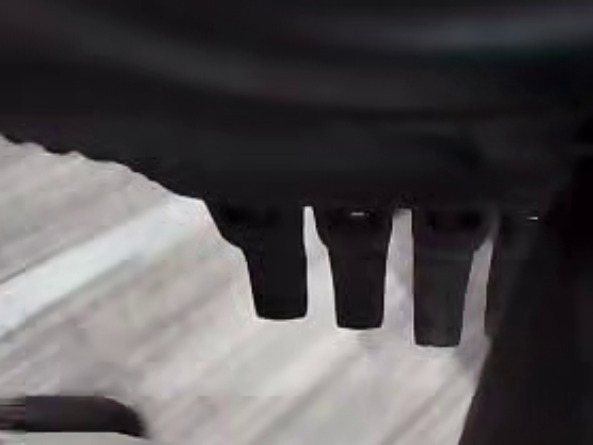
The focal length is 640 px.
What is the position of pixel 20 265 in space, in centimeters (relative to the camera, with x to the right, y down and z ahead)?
(-24.5, 4.4, 66.3)

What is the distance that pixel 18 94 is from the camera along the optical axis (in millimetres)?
76

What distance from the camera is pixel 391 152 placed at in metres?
0.069

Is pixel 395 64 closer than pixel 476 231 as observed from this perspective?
Yes

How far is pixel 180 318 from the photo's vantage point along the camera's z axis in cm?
71.1

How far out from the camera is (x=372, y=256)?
14.5 centimetres

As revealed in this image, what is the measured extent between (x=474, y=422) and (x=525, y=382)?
0.011 m

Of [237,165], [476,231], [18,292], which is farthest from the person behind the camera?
[18,292]

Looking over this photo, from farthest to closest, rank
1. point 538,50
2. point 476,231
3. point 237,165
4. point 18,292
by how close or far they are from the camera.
point 18,292 > point 476,231 > point 237,165 > point 538,50

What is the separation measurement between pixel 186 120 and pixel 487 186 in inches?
1.30

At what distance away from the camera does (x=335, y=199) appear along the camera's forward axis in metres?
0.085

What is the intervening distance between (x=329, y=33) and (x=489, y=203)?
0.032 metres

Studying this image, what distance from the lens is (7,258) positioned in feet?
2.169

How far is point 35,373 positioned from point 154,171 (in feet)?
2.004

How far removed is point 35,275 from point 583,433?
0.665m

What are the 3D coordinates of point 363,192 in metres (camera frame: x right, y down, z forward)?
(0.008, -0.004, 0.080)

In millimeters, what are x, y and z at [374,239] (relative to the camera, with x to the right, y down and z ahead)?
(17, 4, 142)

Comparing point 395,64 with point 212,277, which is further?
point 212,277

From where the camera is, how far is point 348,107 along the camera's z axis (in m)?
0.063

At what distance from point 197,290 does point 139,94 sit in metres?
0.669

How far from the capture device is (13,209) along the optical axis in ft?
2.219

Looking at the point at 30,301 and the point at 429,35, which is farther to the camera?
the point at 30,301

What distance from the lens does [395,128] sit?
0.065 metres
